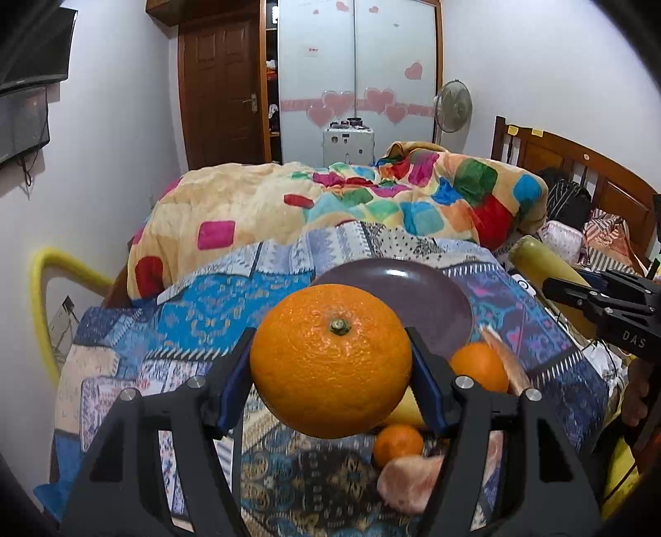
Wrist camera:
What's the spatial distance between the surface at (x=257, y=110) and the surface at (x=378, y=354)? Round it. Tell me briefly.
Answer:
Measured in 3D, the distance from the surface at (x=257, y=110) to the surface at (x=378, y=354) is 2.7 m.
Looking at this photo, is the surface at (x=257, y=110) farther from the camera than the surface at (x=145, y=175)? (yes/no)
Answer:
yes
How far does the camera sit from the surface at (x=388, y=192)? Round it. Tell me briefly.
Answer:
The distance from the camera to the surface at (x=388, y=192) is 0.7 m.
